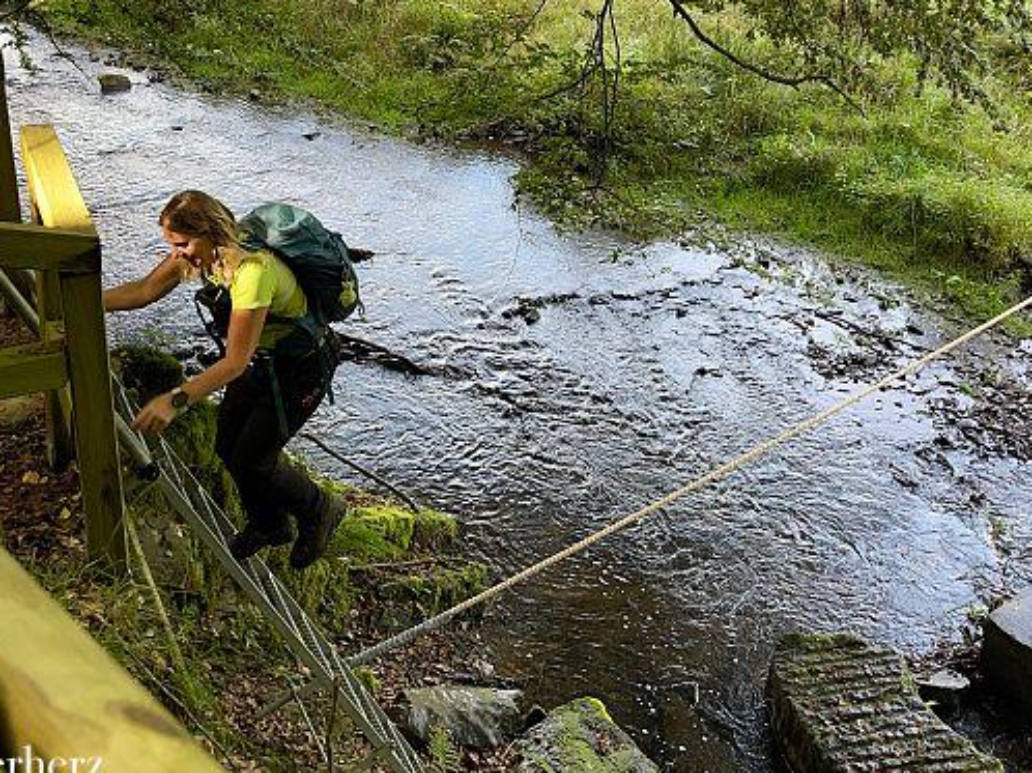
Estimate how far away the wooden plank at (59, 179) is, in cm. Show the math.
Edge pixels: (40, 123), (63, 228)
True size ~ 32.6 cm
Size in pixels = sqrt((63 - 40)**2 + (228 - 123)**2) = 107 px
Focal length ~ 1130 px
Distance from the camera = focal length * true size / size in pixels = 1130 * 32.6 / 107 = 344.3 cm
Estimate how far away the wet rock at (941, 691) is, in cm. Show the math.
Edge pixels: (918, 681), (960, 705)
True size ~ 26.7 cm
Size in pixels = sqrt((960 - 918)**2 + (705 - 681)**2) = 48 px
Distance from the camera = focal length * true size / size in pixels = 1130 * 26.7 / 48 = 628.6 cm
